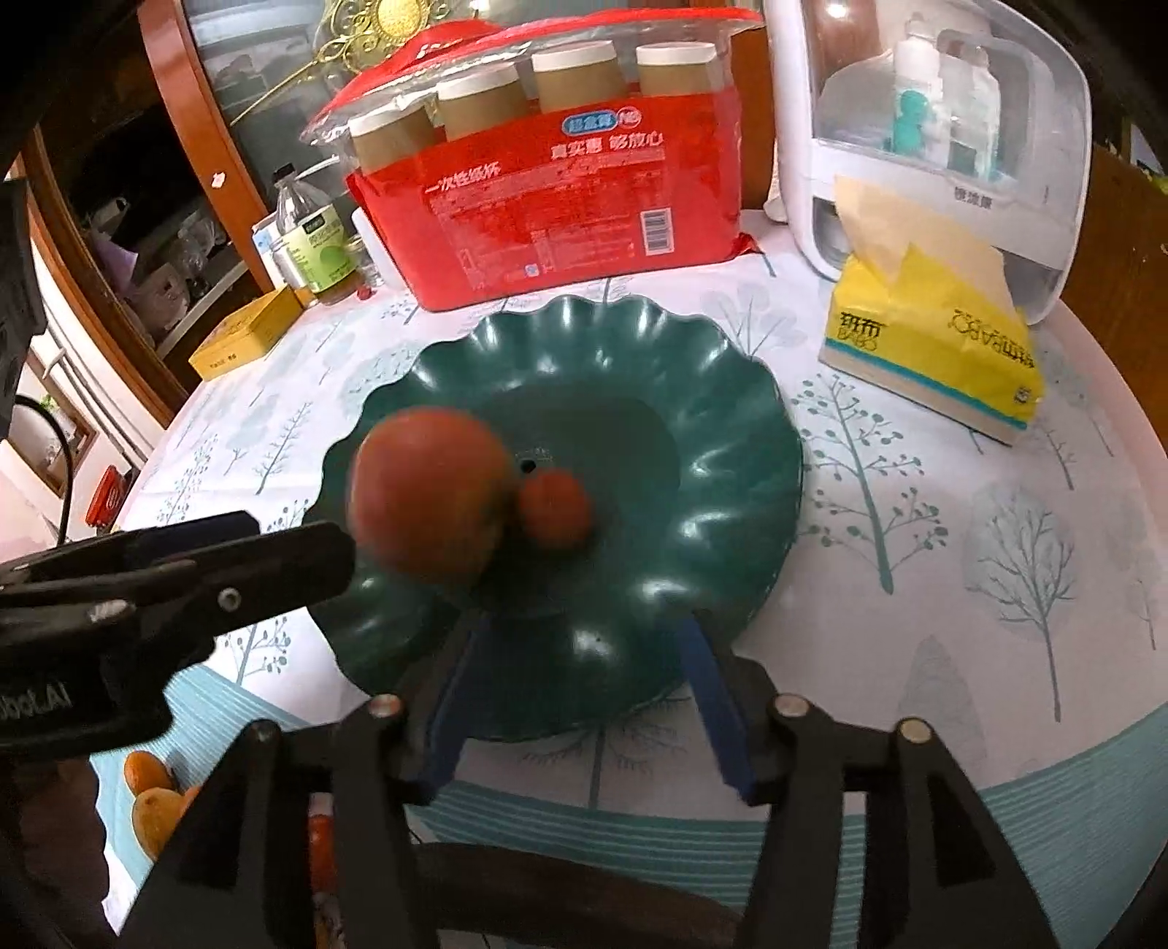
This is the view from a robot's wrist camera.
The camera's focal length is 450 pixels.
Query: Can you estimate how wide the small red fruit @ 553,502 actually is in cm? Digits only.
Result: 3.0
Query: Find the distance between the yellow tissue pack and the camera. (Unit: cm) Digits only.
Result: 16.6
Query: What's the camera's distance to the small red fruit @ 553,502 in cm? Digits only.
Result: 17.4
